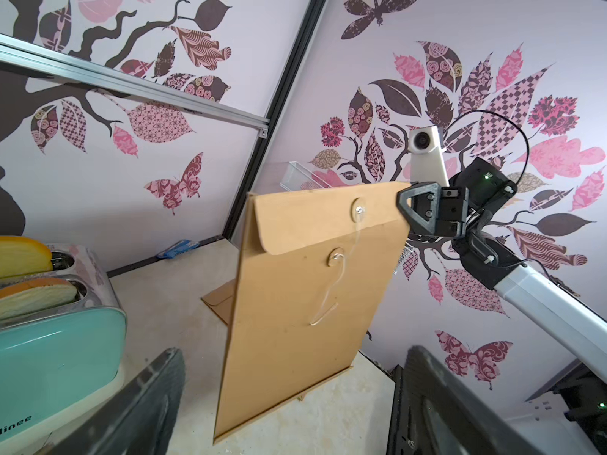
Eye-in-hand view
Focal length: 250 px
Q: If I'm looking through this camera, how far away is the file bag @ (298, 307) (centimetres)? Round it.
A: ~27 cm.
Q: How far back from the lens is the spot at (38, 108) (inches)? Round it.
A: ~14 in.
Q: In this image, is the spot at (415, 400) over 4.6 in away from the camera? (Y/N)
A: N.
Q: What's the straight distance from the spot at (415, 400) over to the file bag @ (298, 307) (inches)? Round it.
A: ~7 in.
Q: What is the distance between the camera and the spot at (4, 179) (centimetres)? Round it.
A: ~38 cm.
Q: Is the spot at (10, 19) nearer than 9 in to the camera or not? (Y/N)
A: N.
